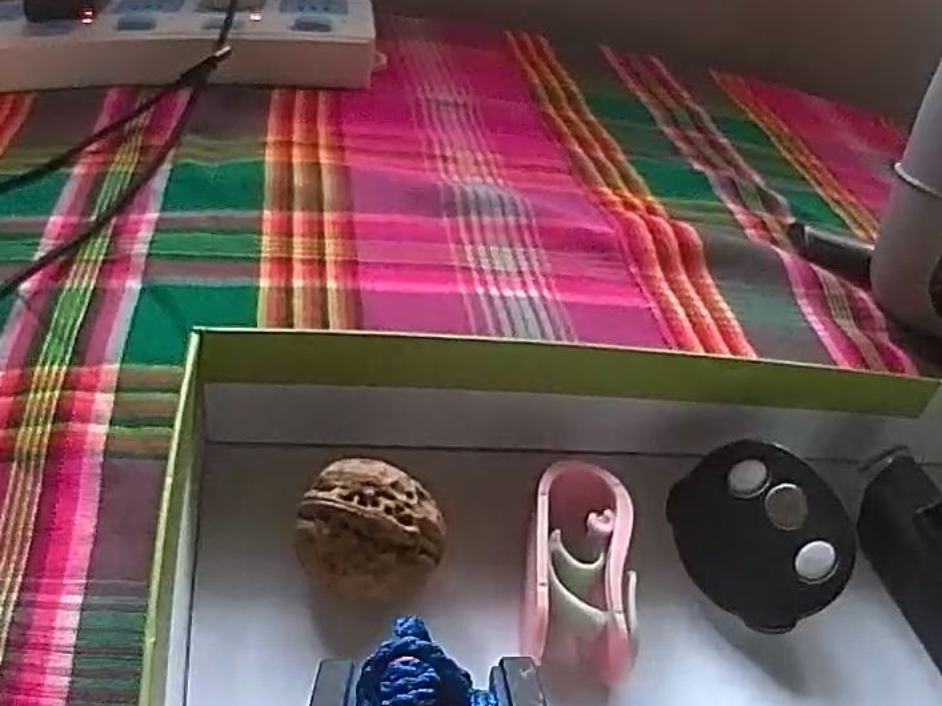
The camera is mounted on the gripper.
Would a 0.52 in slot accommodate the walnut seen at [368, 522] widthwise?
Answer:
no
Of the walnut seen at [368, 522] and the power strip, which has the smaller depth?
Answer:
walnut
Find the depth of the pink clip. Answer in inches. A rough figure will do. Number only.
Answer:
7
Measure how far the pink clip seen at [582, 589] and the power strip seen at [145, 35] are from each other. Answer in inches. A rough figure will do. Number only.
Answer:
12
